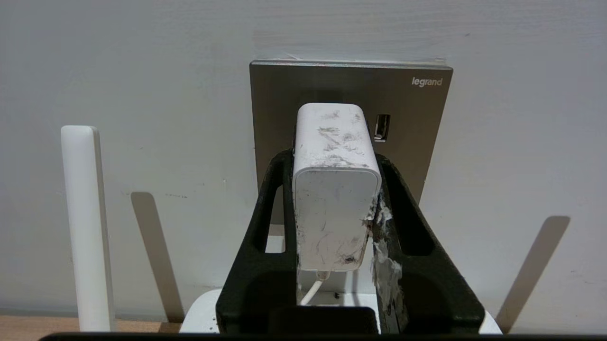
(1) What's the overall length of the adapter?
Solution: approximately 6.8 cm
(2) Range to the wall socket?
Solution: approximately 14.7 cm
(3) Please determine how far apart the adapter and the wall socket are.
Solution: approximately 7.2 cm
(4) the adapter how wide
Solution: approximately 2.8 cm
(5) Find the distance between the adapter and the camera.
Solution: approximately 10.1 cm
